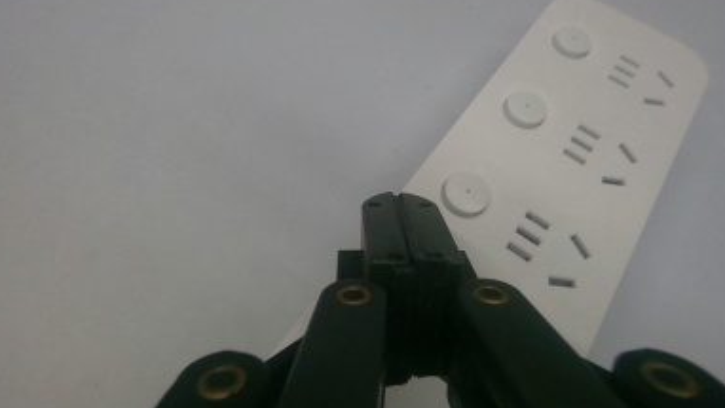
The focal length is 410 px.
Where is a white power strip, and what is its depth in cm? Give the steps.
Position in the image: (541, 175)
Opposite edges: (485, 86), (648, 211)
Span in pixels = sqrt((648 - 485)^2 + (211 - 86)^2) = 205 px
True span ≈ 7.0 cm
Distance = focal length * true span / span in pixels = 410 * 7.0 / 205 = 14.0 cm
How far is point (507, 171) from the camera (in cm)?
14.0
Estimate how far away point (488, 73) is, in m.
0.201
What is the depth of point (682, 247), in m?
0.166
